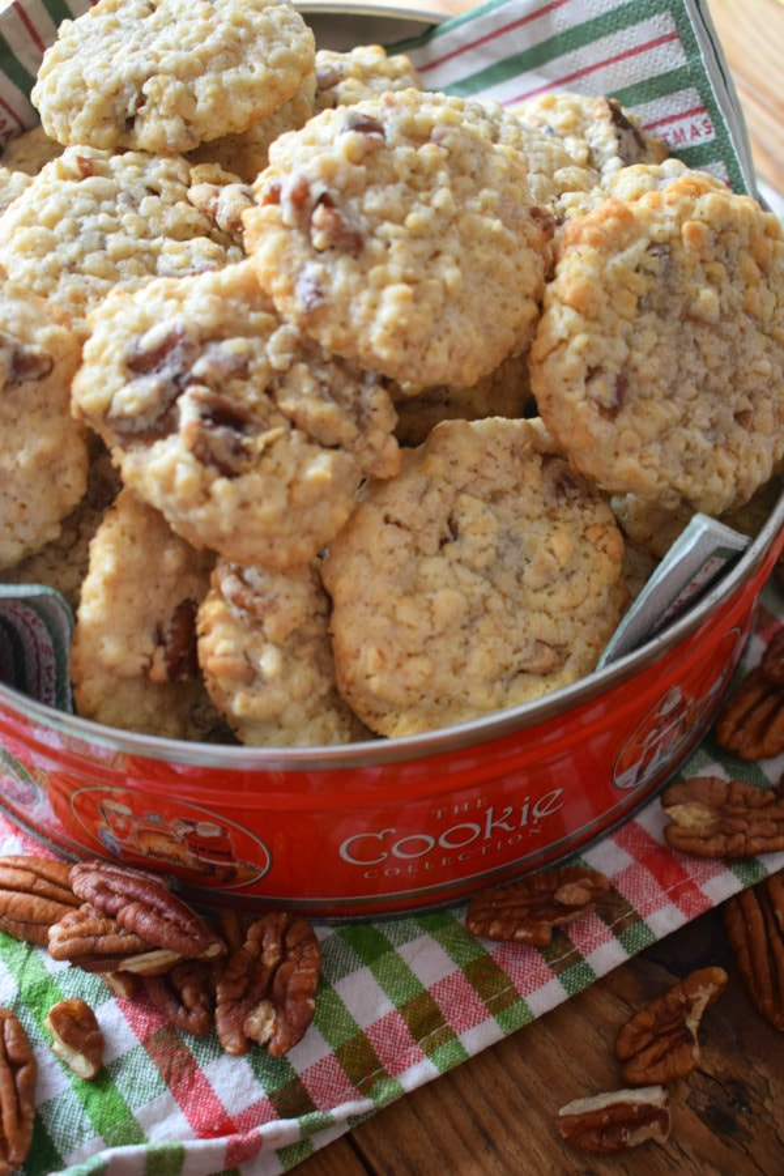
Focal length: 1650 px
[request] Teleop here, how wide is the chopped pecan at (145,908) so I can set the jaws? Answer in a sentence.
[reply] It measures about 0.021 meters.
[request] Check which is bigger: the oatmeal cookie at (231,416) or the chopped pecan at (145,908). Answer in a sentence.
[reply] It's the oatmeal cookie.
